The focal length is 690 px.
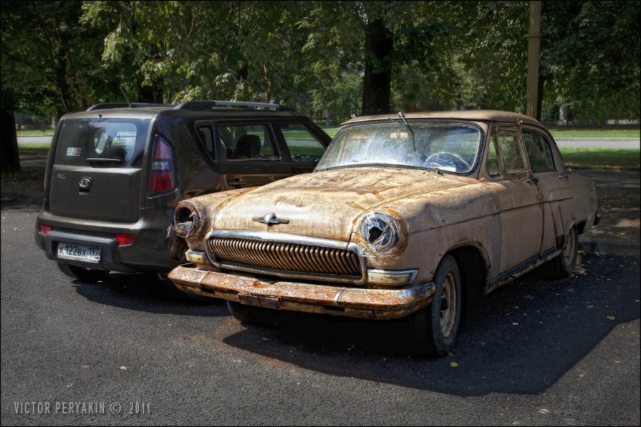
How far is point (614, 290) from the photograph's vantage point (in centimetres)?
675

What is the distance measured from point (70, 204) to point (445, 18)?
40.6 feet

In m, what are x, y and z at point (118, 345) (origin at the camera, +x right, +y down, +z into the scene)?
(-1.51, 0.99, 5.17)

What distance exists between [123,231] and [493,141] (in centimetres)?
326

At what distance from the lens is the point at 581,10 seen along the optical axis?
12.0 meters

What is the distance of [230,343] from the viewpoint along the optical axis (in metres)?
5.25

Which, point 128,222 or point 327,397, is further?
point 128,222

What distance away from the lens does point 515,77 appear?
57.7 ft

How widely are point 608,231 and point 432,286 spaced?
624cm

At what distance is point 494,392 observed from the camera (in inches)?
166

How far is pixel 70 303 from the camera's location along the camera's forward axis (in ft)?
21.0

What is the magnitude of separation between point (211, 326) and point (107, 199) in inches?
59.5

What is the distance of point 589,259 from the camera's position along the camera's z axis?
834cm

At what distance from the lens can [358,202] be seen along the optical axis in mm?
4641

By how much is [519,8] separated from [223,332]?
11264 millimetres

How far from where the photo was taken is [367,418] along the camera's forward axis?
3857 millimetres

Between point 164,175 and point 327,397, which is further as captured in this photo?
point 164,175

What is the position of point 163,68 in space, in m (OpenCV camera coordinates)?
(-2.63, -2.43, 11.55)

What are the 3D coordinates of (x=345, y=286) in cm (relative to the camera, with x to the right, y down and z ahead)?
(17, 48, 456)

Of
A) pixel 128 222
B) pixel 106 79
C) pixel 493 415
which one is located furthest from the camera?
pixel 106 79

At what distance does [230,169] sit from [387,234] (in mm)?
2742

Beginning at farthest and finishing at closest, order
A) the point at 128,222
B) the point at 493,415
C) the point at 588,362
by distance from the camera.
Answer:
the point at 128,222 > the point at 588,362 > the point at 493,415

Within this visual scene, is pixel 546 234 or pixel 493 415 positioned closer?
pixel 493 415
